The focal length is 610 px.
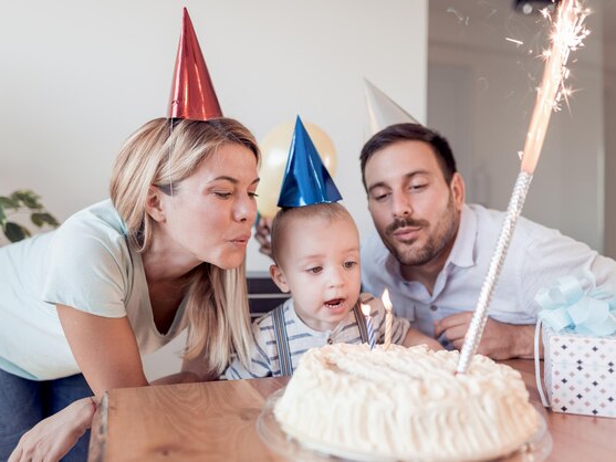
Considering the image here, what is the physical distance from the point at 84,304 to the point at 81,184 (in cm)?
143

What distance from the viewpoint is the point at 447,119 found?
3.62 meters

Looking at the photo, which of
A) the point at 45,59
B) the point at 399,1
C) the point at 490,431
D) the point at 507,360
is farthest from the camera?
the point at 399,1

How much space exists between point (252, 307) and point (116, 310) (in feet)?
3.94

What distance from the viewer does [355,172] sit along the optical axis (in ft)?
9.08

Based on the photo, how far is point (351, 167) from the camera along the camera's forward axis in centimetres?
277

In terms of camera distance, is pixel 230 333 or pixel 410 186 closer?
pixel 230 333

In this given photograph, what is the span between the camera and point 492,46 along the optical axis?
145 inches

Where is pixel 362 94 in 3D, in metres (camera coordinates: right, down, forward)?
(0.25, -0.63, 2.80)

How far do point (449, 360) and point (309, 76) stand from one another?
2.16 m

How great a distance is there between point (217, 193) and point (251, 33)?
1.62m

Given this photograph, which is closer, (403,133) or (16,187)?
(403,133)

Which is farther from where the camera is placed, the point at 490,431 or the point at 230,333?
the point at 230,333

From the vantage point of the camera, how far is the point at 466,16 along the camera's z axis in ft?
12.2

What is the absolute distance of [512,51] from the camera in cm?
374

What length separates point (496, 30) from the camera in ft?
12.7

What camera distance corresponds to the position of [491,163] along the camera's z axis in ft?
12.4

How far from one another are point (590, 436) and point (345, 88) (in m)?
2.25

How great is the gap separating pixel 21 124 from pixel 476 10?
2.64m

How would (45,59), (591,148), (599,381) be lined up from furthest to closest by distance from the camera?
(591,148), (45,59), (599,381)

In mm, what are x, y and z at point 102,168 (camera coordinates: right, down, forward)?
(-820, -249, 2453)

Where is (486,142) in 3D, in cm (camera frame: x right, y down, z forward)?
(110, -55, 373)

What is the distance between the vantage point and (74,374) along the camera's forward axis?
157 centimetres
